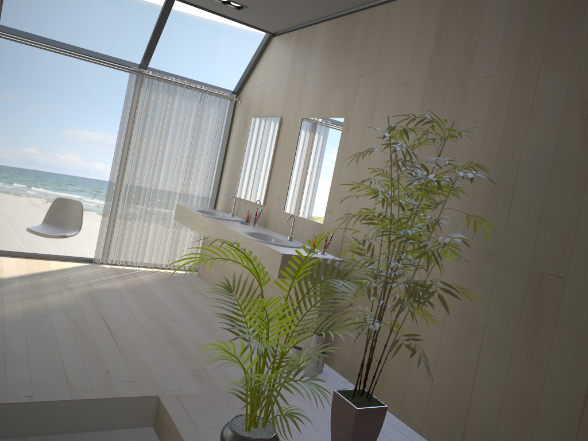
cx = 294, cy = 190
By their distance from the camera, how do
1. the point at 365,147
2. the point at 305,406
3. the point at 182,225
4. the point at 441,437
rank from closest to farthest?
the point at 441,437 < the point at 305,406 < the point at 365,147 < the point at 182,225

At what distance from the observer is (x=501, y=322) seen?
8.47 ft

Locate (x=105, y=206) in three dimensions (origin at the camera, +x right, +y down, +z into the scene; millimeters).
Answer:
(-1960, 171, 5282)

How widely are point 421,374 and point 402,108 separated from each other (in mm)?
1708

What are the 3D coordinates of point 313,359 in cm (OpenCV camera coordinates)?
(13, 114, 342)

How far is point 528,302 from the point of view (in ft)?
8.12

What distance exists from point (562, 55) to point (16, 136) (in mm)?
14445

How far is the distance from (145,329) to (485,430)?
7.71ft

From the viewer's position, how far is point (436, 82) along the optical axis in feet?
10.6

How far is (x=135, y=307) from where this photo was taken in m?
4.17

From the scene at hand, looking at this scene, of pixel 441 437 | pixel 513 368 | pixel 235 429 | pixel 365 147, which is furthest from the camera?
pixel 365 147

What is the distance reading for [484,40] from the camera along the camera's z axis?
296 centimetres

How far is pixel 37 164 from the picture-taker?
14.2 metres

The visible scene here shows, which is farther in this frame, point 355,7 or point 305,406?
point 355,7

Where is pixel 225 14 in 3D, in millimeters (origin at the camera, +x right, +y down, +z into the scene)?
(-678, -1739, 5024)

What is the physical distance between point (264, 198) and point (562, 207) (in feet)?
9.76

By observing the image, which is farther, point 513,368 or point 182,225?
point 182,225

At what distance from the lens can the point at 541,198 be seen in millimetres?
2501

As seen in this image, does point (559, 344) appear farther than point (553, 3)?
No

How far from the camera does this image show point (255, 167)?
17.0ft

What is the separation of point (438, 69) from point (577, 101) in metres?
0.98

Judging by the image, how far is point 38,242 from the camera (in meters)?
14.4

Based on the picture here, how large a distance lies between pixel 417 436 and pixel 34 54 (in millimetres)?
14385
